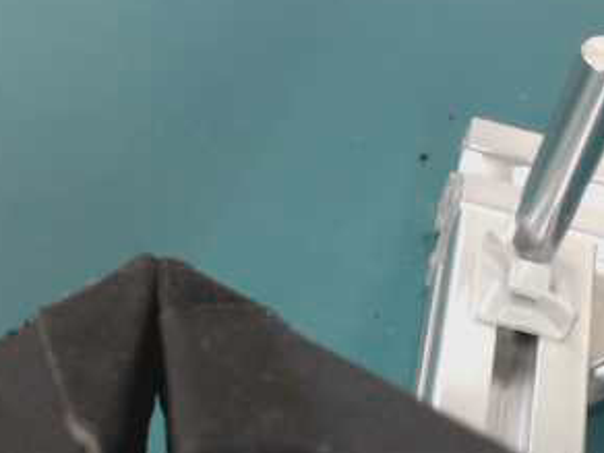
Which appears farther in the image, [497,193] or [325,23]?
[325,23]

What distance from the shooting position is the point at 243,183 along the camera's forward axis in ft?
1.099

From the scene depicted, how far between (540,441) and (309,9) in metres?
0.173

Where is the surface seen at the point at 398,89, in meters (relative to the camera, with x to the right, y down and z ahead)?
(0.026, -0.037, 0.370)

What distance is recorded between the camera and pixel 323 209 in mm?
334

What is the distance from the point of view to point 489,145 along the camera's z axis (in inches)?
12.41

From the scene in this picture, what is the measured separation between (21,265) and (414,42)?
14.1 centimetres

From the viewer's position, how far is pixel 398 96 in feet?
1.208

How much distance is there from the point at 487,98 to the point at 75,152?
0.115 m

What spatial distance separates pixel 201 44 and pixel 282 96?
0.029m

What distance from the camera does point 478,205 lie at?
11.74 inches

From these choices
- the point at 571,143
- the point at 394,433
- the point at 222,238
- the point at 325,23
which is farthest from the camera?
the point at 325,23

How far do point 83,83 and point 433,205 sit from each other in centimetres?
9.6

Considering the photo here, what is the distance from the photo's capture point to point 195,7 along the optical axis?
381 millimetres

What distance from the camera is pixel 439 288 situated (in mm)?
300

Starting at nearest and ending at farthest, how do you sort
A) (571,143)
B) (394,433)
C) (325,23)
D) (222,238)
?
(394,433) < (571,143) < (222,238) < (325,23)

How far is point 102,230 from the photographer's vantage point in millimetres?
314

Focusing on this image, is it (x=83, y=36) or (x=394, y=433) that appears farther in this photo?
(x=83, y=36)

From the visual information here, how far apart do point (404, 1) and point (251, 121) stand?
2.94 inches

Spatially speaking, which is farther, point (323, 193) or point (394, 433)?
point (323, 193)

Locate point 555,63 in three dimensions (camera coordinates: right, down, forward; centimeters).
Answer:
(7.1, -4.6, 38.9)

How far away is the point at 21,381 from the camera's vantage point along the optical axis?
0.100m

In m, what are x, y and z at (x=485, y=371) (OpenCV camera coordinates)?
(0.036, 0.028, 0.268)
